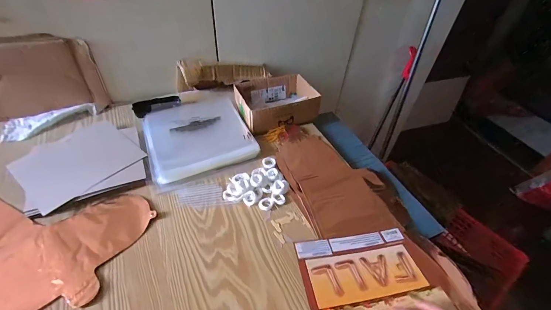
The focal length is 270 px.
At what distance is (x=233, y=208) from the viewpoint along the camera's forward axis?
512mm

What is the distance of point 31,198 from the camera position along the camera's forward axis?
481 mm

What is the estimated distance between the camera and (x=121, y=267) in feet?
1.40

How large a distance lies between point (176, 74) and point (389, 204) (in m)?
0.62

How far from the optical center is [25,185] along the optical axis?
0.50 m

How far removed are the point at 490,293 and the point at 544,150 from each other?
5.618 feet

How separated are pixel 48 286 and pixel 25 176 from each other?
0.24 m

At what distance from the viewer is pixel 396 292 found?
402 millimetres

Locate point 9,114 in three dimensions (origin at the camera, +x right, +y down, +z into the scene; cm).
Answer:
(-63.9, -9.8, 65.8)

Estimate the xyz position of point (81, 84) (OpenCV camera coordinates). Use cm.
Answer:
(-47.8, -17.3, 67.4)

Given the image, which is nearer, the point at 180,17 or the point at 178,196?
the point at 178,196

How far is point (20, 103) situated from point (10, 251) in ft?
1.31

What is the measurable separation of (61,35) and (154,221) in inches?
17.93

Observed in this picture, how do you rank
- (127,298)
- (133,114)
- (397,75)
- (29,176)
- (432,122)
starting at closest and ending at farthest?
(127,298) < (29,176) < (133,114) < (397,75) < (432,122)

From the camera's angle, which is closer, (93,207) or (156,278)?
(156,278)

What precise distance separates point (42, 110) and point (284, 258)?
27.55 inches

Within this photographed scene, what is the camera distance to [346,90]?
1.11m

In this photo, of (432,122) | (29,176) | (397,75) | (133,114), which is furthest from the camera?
(432,122)

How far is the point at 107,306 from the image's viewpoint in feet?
1.27

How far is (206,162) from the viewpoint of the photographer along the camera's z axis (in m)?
0.58

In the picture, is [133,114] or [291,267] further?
[133,114]

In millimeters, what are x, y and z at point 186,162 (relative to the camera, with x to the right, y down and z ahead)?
(-187, 17, 576)

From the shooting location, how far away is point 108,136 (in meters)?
0.62
